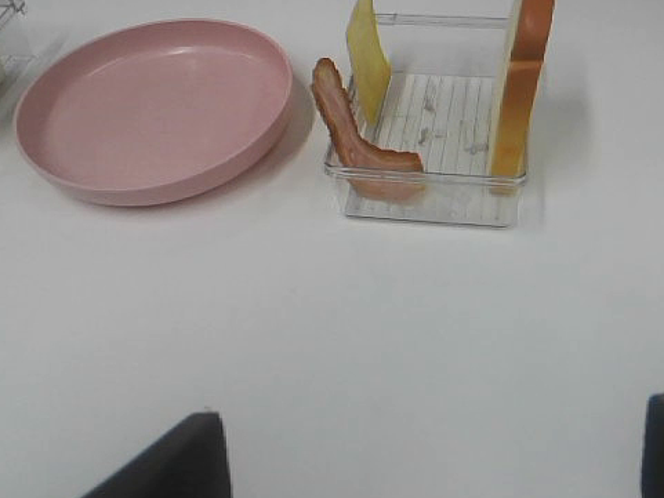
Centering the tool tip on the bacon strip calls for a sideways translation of 4 cm left.
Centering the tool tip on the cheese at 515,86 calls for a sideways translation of 6 cm right.
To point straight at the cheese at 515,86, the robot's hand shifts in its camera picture up.
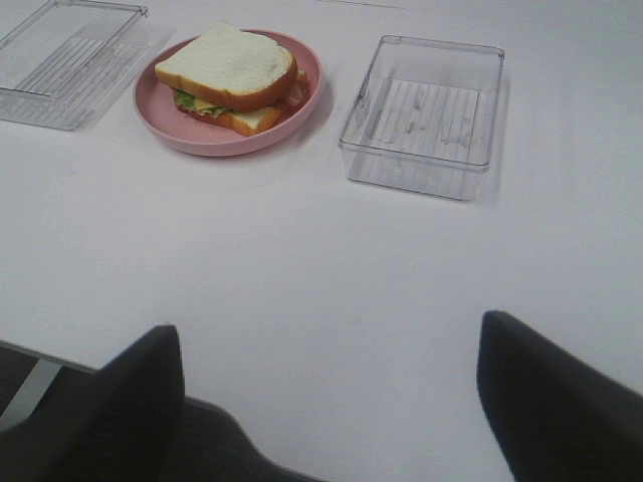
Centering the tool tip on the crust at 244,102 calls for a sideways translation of 7 cm left.
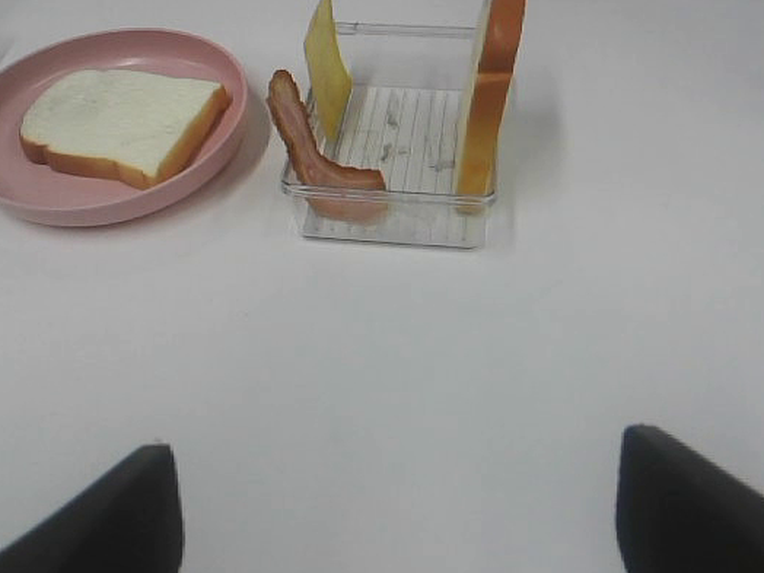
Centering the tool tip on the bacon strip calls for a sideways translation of 4 cm left.
